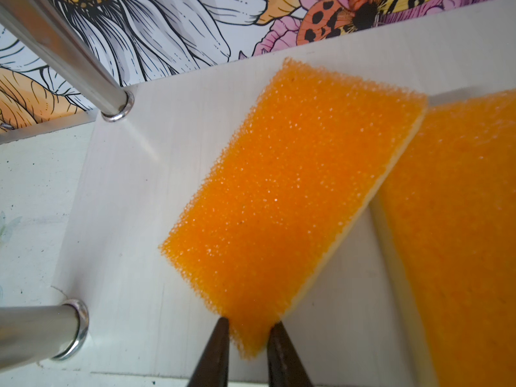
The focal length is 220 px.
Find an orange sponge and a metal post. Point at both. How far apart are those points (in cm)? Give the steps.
Orange sponge: at (302, 167), depth ≈ 9.9 cm
Metal post: at (30, 17), depth ≈ 12.3 cm
Offset across the image ≈ 16.8 cm
Depth offset = 12.3 − 9.9 = 2.4 cm
Straight-line distance = √(offset across the image² + depth offset²) = √(16.8² + 2.4²) = 17.0 cm
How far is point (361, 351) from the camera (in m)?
0.100
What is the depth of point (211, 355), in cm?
7.1
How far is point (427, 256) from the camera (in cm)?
8.7
